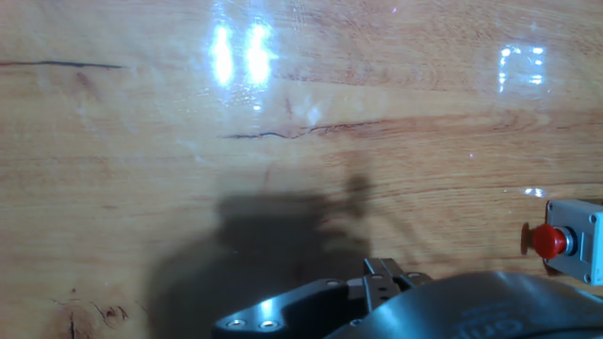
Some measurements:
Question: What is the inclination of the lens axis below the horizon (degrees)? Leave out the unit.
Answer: 79

